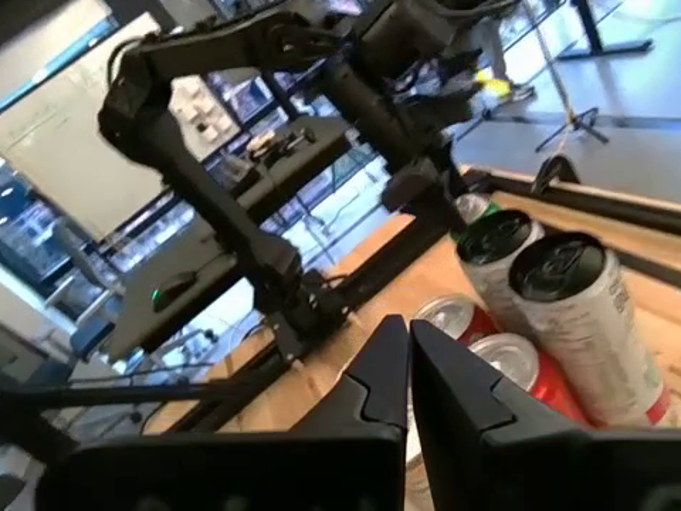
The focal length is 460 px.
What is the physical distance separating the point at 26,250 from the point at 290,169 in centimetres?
291.4

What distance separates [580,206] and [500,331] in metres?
0.36

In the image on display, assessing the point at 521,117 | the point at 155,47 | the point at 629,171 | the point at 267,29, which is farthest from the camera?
the point at 521,117

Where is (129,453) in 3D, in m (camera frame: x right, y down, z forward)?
(-0.016, 0.015, 0.035)

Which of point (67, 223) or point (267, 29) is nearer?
point (267, 29)

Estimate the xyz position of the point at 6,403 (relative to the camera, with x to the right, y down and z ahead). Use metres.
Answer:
(-0.414, 0.185, 0.597)

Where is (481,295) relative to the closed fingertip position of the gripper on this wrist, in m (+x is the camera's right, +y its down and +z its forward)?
(0.076, 0.008, 0.193)

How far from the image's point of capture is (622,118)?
2301mm

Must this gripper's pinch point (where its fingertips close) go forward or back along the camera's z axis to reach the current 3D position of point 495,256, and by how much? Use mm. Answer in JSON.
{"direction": "forward", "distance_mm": 173}

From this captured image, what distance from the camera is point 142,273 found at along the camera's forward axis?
1.46m

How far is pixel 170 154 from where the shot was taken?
1.882ft

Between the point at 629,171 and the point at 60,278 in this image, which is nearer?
the point at 629,171

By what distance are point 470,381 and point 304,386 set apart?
1.995 feet

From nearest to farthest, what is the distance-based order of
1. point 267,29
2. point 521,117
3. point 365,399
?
point 365,399 < point 267,29 < point 521,117

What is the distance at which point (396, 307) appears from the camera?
0.66m

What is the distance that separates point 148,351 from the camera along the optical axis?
106.4 centimetres

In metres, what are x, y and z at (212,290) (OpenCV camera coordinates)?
(-0.289, 0.079, 1.067)

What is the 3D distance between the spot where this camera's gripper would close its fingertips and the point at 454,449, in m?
0.04

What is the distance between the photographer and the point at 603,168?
6.830 feet

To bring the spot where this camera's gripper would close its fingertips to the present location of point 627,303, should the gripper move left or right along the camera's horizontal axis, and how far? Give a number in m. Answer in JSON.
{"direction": "right", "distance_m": 0.135}

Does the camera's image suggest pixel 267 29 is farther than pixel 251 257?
No

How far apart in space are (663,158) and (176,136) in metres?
2.09

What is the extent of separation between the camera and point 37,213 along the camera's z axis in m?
3.15

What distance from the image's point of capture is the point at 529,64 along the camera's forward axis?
11.237 feet

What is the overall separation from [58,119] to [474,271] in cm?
331.3

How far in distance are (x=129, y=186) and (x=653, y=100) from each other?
3.16 metres

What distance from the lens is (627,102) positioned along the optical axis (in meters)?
2.40
